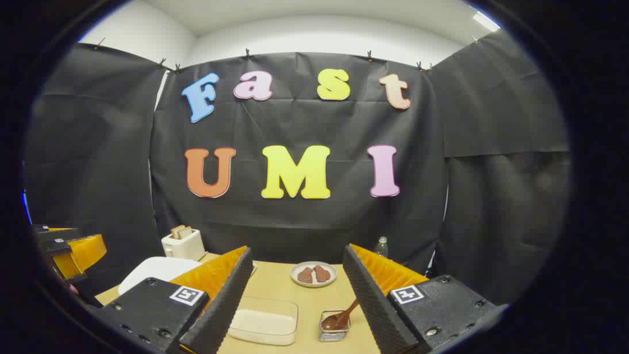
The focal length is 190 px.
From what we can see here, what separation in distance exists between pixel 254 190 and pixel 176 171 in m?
0.473

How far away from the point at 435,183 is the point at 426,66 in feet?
3.669

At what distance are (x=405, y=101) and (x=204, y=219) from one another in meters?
1.472

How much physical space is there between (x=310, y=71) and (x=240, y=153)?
0.734 metres

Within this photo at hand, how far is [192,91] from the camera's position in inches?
33.59

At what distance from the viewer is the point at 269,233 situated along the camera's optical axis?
0.911 meters

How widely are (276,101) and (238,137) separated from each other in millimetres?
324

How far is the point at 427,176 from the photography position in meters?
0.961

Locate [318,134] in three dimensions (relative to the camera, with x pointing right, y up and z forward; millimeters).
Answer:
(27, 262, 987)

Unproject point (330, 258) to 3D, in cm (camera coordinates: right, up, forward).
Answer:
(9.9, -50.1, 92.4)

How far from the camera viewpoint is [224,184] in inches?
35.87

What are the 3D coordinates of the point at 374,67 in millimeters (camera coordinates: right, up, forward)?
(446, 861, 1038)

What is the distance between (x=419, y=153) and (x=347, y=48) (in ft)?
3.306

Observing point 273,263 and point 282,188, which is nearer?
point 273,263

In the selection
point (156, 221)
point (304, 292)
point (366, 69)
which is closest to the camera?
point (304, 292)

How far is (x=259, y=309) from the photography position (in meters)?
0.442

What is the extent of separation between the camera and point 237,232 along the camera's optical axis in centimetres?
89.6

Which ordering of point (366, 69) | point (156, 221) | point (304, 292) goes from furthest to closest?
1. point (366, 69)
2. point (156, 221)
3. point (304, 292)

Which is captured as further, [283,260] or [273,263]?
[283,260]

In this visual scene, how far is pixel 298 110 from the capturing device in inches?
38.73

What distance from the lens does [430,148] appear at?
97.4 cm

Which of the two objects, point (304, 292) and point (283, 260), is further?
point (283, 260)

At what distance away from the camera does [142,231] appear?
66.7cm
